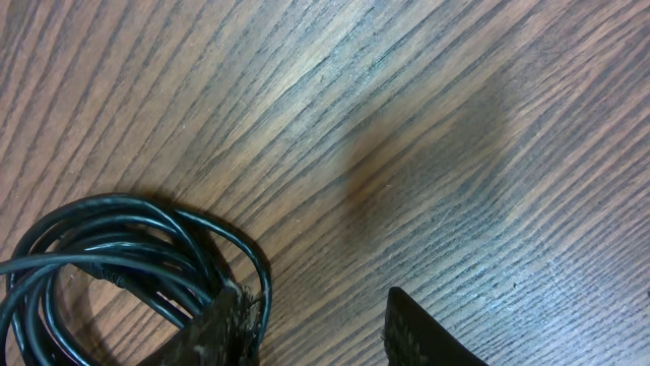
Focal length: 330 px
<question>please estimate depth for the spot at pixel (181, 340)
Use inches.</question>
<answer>2.4 inches</answer>
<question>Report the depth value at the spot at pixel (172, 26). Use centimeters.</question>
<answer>12.2 centimeters</answer>
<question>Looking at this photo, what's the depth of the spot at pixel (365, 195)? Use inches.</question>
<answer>4.8 inches</answer>
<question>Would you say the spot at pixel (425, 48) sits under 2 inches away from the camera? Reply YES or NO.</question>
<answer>NO</answer>
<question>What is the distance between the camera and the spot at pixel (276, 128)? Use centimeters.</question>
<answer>12.3 centimeters</answer>
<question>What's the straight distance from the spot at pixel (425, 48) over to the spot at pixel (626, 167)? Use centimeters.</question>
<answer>7.7 centimeters</answer>
